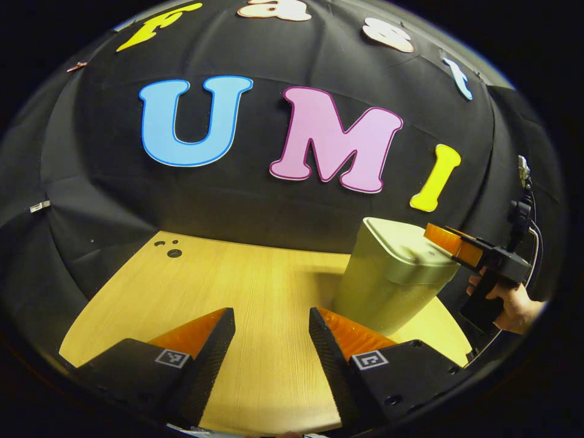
Pixel (308, 253) is farther from the camera than pixel (252, 314) by 311 mm.
From the viewpoint of this photo, pixel (309, 162) is 520 mm away.
Relative to the camera, pixel (109, 252) sits at a depth of 530 mm.
Of pixel (364, 306) and pixel (177, 210), the one nearer the lens is pixel (364, 306).
